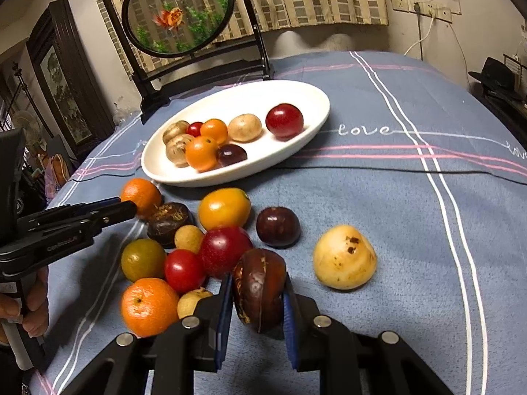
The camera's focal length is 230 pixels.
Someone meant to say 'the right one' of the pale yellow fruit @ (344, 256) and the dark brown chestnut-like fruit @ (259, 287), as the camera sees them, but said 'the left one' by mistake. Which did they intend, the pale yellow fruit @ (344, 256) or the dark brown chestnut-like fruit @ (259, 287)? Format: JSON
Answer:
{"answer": "the pale yellow fruit"}
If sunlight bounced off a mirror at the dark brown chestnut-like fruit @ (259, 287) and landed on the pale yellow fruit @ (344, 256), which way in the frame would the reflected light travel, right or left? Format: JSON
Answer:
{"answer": "right"}
